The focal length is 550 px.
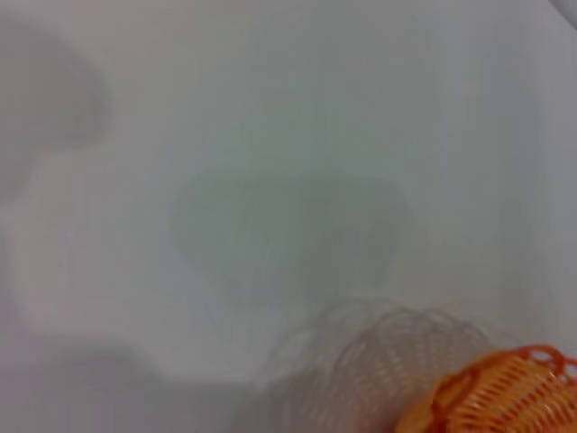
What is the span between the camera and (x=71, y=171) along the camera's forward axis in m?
0.16

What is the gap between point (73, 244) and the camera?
0.16 meters

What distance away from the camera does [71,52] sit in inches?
6.47

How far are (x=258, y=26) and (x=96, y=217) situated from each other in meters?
0.10

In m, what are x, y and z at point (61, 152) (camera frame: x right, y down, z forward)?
(-0.063, -0.019, 0.159)

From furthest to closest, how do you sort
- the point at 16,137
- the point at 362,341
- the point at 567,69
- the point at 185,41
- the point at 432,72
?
the point at 567,69, the point at 432,72, the point at 362,341, the point at 185,41, the point at 16,137

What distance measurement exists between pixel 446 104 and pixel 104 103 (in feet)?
0.64

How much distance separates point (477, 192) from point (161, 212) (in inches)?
7.78

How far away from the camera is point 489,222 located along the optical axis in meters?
0.31

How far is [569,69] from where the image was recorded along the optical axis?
0.42 meters

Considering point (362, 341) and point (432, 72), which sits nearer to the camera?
point (362, 341)

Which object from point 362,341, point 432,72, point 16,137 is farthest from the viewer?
point 432,72

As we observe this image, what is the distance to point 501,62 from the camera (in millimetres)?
344

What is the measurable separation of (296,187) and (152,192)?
6.4 cm

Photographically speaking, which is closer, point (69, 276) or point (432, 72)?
point (69, 276)

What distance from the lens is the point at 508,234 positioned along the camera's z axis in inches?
12.87

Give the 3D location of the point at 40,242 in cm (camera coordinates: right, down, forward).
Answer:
(-6.7, 0.6, 15.2)

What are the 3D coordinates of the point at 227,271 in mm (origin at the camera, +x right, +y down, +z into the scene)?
(-19, 19, 192)

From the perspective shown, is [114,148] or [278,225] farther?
[278,225]

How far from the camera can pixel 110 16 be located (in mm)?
174

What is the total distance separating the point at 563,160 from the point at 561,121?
29mm

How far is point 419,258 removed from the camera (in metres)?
0.27

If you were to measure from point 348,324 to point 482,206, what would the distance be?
0.13m
